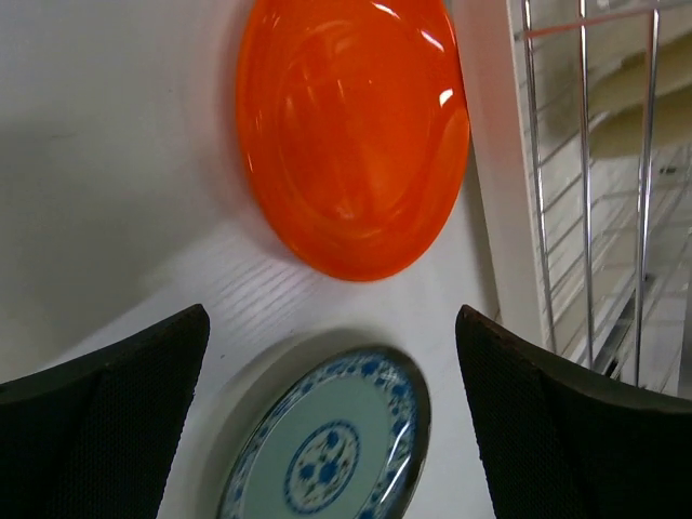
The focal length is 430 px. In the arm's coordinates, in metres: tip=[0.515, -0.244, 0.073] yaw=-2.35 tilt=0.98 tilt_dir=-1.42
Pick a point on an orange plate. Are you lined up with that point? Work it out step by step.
Orange plate: pixel (351, 118)
Spot straight below the gripper: (256, 287)
Gap right in the image ≈ 0.048 m
Gap up in the image ≈ 0.077 m
Image right, in the arm's axes = (cos(yaw), sin(yaw)) = (cos(-2.35), sin(-2.35)) = (-0.703, -0.711)
Image up, in the arm's axes = (-sin(yaw), cos(yaw)) = (0.711, -0.703)
Move = gap right × image right + gap up × image up = 0.048 × (-0.703, -0.711) + 0.077 × (0.711, -0.703) = (0.021, -0.088) m
Goal = tip + move = (0.515, -0.244) + (0.021, -0.088) = (0.536, -0.332) m
Distance to move = √(0.021² + (-0.088)²) = 0.090 m
Lined up (within 0.02 m)? 0.090 ≥ 0.02, so no
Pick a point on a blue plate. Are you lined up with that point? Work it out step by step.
Blue plate: pixel (337, 451)
Spot straight below the gripper: (256, 287)
Gap right in the image ≈ 0.050 m
Gap up in the image ≈ -0.100 m
Image right, in the arm's axes = (cos(yaw), sin(yaw)) = (cos(-2.35), sin(-2.35)) = (-0.703, -0.711)
Image up, in the arm's axes = (-sin(yaw), cos(yaw)) = (0.711, -0.703)
Move = gap right × image right + gap up × image up = 0.050 × (-0.703, -0.711) + (-0.100) × (0.711, -0.703) = (-0.106, 0.035) m
Goal = tip + move = (0.515, -0.244) + (-0.106, 0.035) = (0.409, -0.209) m
Distance to move = √((-0.106)² + 0.035²) = 0.112 m
Lined up (within 0.02 m)? 0.112 ≥ 0.02, so no
